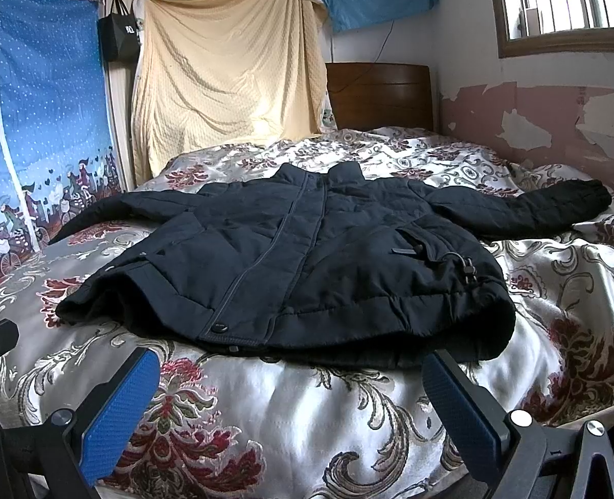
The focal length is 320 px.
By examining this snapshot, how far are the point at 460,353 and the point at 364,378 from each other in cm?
7.8

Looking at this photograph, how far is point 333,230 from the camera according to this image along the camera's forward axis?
48.0 cm

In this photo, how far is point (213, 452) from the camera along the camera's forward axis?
175 mm

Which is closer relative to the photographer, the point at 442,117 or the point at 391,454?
the point at 391,454

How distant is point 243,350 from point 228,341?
0.55 inches

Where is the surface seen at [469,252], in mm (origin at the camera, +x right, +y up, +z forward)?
(173, -2, 303)

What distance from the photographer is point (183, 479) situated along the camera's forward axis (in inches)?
6.55

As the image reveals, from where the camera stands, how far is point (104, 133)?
1296mm

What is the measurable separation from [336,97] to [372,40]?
505 mm

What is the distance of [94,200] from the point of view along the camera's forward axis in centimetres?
120.2

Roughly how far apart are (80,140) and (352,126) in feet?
5.207

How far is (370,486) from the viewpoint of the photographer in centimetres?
16.4

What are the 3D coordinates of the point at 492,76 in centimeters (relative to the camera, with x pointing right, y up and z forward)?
(88.0, 81.1, 112.2)

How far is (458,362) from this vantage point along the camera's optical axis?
210 mm

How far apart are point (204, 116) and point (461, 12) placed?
157.8 cm

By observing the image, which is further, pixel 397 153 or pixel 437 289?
pixel 397 153

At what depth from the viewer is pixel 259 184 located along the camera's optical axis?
729 millimetres

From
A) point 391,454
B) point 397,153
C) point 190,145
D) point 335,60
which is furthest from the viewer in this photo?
point 335,60

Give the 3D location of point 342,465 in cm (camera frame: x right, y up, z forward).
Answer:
(2.5, -14.2, 17.1)

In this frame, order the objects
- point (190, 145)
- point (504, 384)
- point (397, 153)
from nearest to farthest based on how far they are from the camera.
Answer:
point (504, 384) < point (397, 153) < point (190, 145)

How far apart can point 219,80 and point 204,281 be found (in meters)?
1.669

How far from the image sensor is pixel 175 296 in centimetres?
26.9
